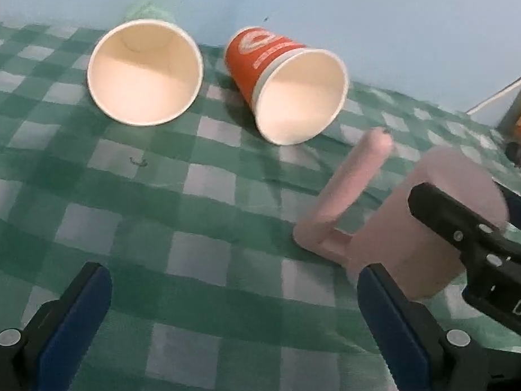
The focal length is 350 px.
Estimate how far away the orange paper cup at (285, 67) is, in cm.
31.9
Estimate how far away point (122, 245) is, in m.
0.195
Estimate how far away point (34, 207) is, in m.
0.194
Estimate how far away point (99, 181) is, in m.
0.222
